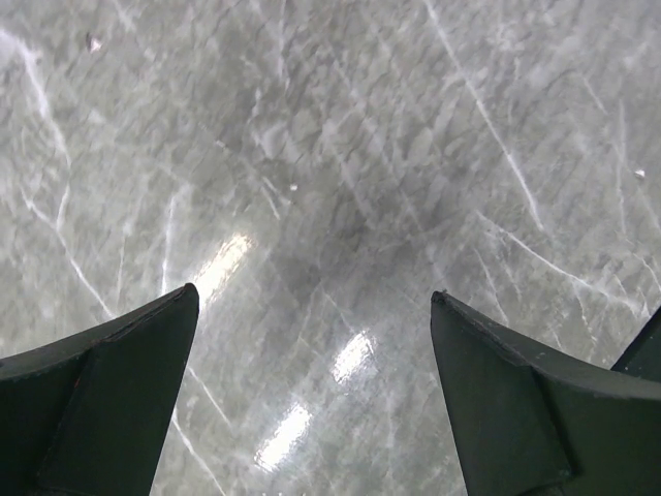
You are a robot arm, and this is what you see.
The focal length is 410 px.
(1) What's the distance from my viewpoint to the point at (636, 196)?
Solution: 284 mm
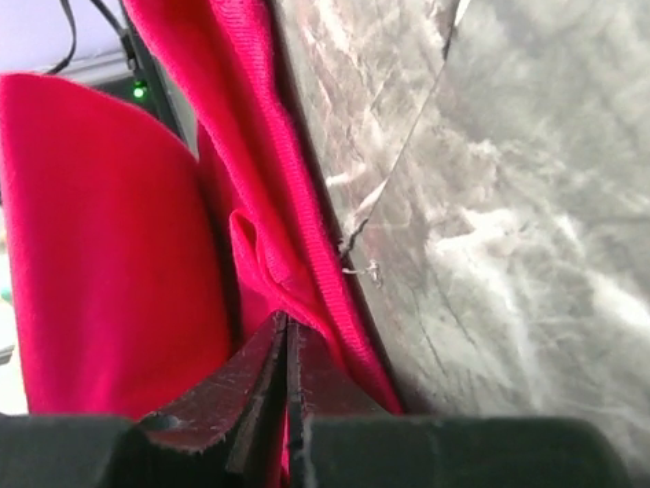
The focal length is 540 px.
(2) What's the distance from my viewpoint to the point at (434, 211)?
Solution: 71 mm
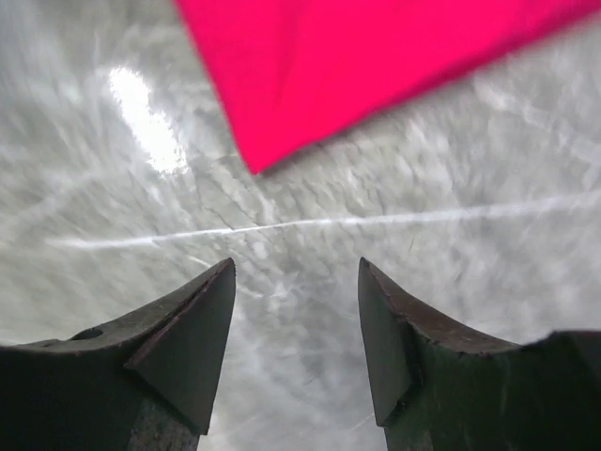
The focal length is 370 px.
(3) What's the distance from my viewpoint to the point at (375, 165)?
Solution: 199 mm
